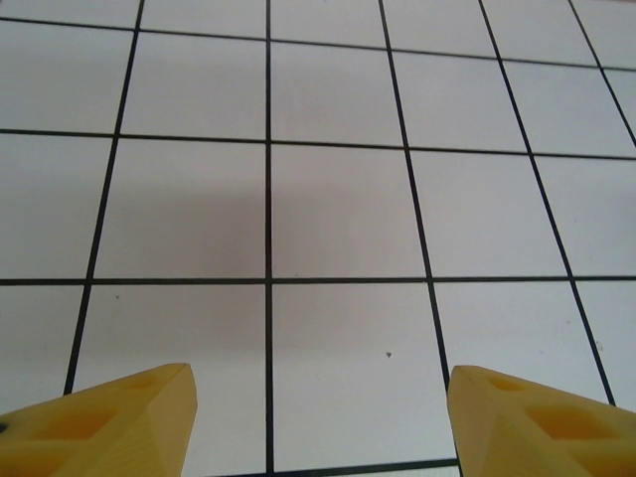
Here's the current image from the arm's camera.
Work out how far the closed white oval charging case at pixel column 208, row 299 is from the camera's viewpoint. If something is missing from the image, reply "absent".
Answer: absent
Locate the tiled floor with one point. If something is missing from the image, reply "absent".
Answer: column 338, row 198
